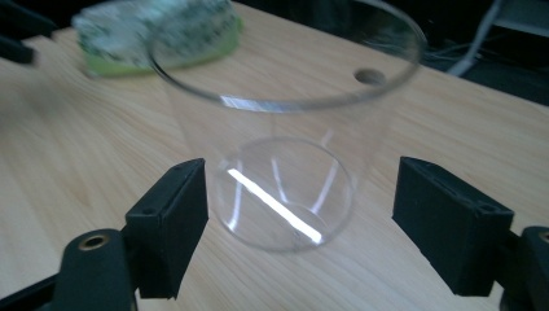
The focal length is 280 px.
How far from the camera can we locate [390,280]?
0.725 ft

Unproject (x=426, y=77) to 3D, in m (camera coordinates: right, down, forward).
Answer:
(0.232, -0.119, 0.425)

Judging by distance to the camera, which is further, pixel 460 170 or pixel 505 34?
pixel 505 34

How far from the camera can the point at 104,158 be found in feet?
1.035

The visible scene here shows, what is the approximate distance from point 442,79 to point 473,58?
1.636 m

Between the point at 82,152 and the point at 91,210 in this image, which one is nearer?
the point at 91,210

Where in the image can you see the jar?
(285, 144)

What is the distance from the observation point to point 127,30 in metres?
0.418

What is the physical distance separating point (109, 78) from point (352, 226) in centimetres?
41.7

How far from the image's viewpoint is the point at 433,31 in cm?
188.3

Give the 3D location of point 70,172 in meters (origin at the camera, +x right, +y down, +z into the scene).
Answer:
(-0.219, 0.019, 0.301)

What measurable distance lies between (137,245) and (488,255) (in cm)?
8.3

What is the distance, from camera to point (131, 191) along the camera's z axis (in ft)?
0.931

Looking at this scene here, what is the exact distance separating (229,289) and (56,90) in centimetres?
40.3

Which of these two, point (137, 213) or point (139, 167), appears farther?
point (139, 167)

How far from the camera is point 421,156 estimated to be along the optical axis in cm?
31.3

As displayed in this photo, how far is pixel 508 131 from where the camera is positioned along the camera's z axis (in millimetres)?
338

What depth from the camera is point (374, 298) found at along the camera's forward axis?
212 mm
